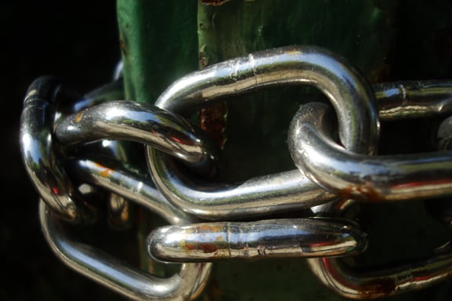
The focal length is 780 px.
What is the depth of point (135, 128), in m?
0.17
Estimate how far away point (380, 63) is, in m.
0.18
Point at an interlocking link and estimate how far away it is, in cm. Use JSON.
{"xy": [253, 79], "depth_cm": 17.1}
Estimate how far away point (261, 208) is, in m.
0.17
